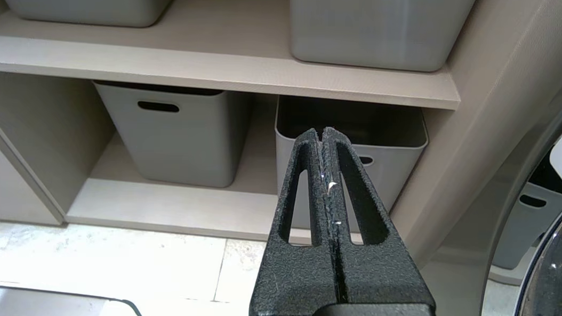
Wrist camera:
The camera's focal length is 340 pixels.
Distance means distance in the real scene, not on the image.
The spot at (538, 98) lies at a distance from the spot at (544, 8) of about 0.105 m.
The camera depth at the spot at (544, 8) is 0.318 m.
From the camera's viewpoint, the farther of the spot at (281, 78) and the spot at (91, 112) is the spot at (91, 112).
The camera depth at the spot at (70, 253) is 0.778 m.
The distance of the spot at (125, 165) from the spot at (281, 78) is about 0.584 m.
